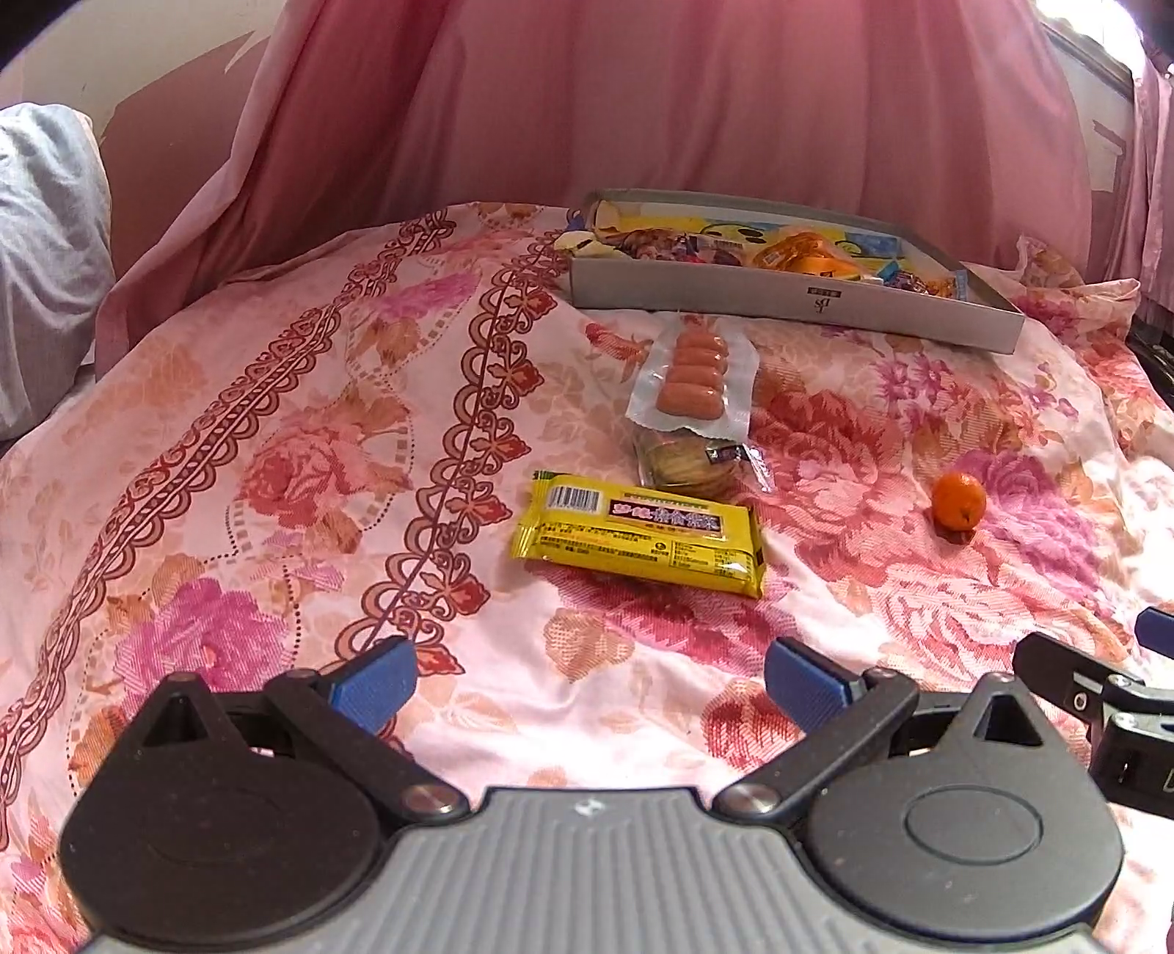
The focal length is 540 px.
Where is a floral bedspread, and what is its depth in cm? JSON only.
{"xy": [220, 411], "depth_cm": 29.1}
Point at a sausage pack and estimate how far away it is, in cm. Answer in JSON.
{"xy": [693, 376], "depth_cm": 29.0}
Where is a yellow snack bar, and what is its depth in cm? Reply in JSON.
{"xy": [640, 534], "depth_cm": 23.4}
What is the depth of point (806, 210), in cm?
49.1
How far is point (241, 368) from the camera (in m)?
0.335
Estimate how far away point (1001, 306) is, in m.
0.329
